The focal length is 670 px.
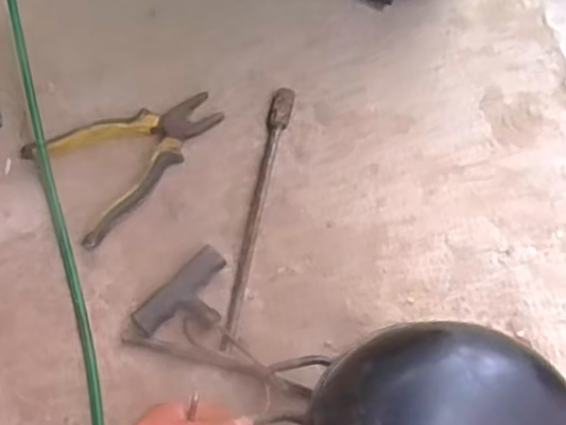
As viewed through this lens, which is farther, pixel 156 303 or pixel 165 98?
pixel 165 98

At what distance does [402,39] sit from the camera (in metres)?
0.73

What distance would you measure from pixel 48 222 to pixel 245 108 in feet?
0.73

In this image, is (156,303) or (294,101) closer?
(156,303)

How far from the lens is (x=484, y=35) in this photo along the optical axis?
74.2cm

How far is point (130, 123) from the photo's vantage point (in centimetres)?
64.7

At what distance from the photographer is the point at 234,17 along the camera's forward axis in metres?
0.73

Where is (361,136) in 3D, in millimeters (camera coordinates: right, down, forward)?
(81, -78, 691)

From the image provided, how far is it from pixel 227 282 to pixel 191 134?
15.5 centimetres

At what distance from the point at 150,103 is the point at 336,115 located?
0.19m

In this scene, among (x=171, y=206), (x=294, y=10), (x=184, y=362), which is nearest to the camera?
(x=184, y=362)

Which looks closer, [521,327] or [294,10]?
[521,327]

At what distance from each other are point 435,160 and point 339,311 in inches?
7.45

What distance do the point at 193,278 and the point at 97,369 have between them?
0.370 ft

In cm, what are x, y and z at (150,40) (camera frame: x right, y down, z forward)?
(-14.4, -18.5, 71.5)

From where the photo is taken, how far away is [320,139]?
0.69m

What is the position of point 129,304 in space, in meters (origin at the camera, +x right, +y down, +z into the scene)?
(-0.140, 0.083, 0.598)

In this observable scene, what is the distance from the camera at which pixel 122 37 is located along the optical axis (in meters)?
0.71

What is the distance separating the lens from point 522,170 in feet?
2.23

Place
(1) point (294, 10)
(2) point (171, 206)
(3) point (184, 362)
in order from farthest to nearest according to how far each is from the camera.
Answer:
(1) point (294, 10) → (2) point (171, 206) → (3) point (184, 362)

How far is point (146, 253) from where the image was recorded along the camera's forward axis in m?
0.62

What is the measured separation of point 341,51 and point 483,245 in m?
0.26

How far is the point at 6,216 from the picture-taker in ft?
1.99
